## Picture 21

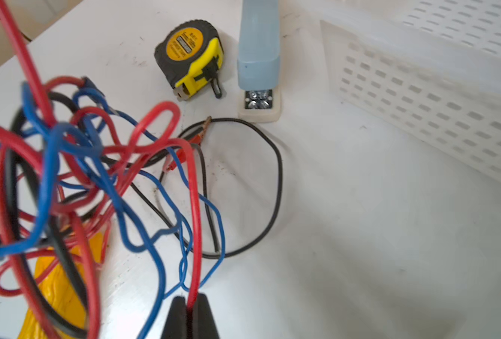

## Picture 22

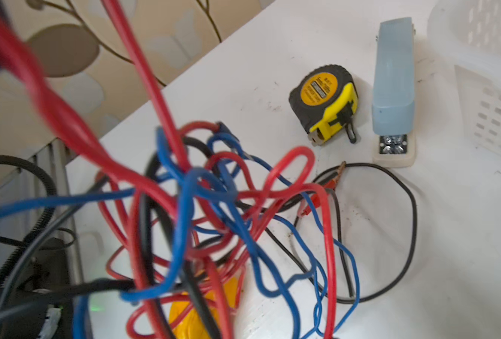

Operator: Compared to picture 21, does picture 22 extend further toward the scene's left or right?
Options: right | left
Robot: left
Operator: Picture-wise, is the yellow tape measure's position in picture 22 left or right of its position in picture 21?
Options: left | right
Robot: right
